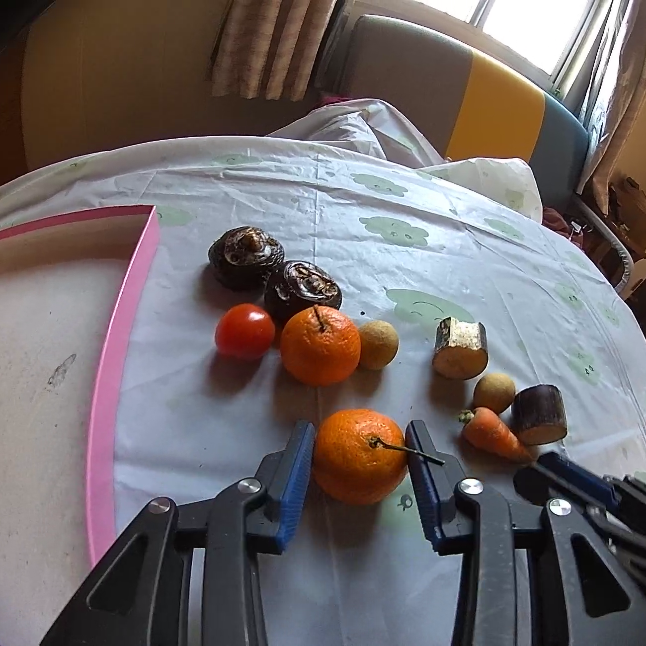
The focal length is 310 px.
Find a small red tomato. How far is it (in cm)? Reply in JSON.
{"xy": [245, 328], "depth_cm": 13.7}
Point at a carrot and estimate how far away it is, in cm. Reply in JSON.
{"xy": [485, 431], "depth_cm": 14.7}
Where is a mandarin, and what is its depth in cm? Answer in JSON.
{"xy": [356, 469], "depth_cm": 10.0}
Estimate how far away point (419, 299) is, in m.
0.22
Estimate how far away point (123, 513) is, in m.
0.09
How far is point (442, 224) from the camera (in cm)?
30.0
